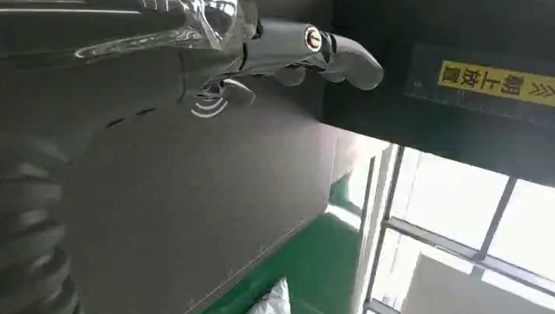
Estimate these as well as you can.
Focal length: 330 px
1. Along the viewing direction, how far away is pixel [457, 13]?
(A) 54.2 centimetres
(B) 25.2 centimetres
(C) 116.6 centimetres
(B) 25.2 centimetres
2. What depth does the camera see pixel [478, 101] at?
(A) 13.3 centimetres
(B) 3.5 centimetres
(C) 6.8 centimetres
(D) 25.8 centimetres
(D) 25.8 centimetres
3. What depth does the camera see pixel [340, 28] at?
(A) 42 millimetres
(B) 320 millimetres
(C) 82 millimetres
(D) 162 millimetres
(B) 320 millimetres
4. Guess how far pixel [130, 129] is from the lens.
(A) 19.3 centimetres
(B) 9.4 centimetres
(A) 19.3 centimetres
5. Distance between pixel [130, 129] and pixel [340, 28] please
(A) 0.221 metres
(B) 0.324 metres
(A) 0.221 metres
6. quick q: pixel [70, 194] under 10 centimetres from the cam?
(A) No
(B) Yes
(A) No
